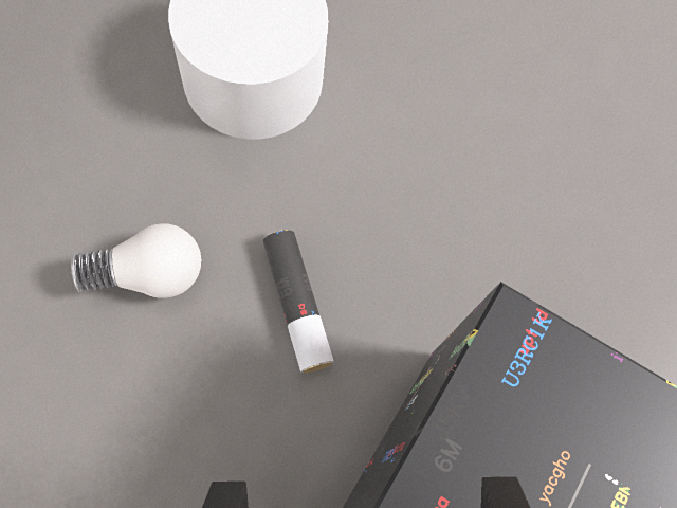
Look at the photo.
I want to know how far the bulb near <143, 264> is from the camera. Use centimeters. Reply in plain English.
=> Roughly 21.3 centimeters from the viewpoint.
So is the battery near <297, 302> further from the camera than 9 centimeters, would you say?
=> yes
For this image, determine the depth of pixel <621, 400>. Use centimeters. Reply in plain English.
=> 15.1 centimeters from the camera.
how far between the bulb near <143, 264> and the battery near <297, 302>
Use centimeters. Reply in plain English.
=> Somewhere around 4.7 centimeters.
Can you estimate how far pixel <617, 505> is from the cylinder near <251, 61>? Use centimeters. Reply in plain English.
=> Approximately 15.5 centimeters.
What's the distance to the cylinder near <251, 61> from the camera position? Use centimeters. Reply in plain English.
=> Looks like 22.1 centimeters.
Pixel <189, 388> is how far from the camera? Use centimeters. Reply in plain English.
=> Depth: 22.3 centimeters.
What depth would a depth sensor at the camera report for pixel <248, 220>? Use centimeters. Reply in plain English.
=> The depth is 24.2 centimeters.
